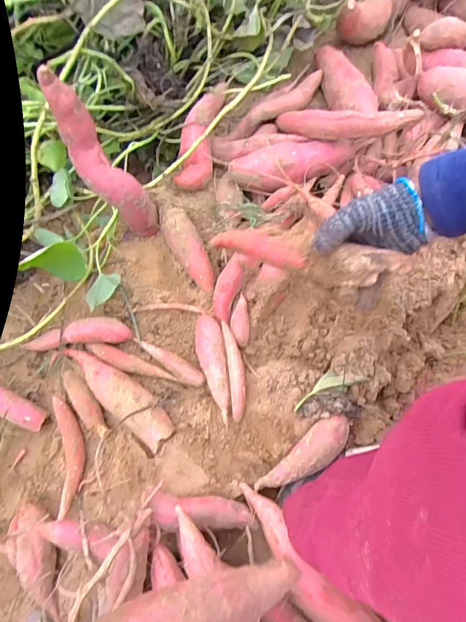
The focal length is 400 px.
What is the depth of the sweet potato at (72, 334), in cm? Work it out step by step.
Edge pixels: (24, 346), (133, 334)
Real span ≈ 16.0 cm
Span in pixels = √((133 - 24)² + (346 - 334)²) = 110 px
Depth = focal length × real span / span in pixels = 400 × 16.0 / 110 = 58.2 cm
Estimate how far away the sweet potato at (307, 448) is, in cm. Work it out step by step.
Edge pixels: (272, 488), (344, 416)
Real span ≈ 12.8 cm
Span in pixels = √((344 - 272)² + (488 - 416)²) = 102 px
Depth = focal length × real span / span in pixels = 400 × 12.8 / 102 = 50.2 cm
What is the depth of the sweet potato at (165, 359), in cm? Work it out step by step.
Edge pixels: (134, 338), (200, 386)
Real span ≈ 11.8 cm
Span in pixels = √((200 - 134)² + (386 - 338)²) = 82 px
Depth = focal length × real span / span in pixels = 400 × 11.8 / 82 = 57.6 cm
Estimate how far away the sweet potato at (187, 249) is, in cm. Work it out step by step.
Edge pixels: (168, 208), (210, 292)
Real span ≈ 14.2 cm
Span in pixels = √((210 - 168)² + (292 - 208)²) = 94 px
Depth = focal length × real span / span in pixels = 400 × 14.2 / 94 = 60.4 cm
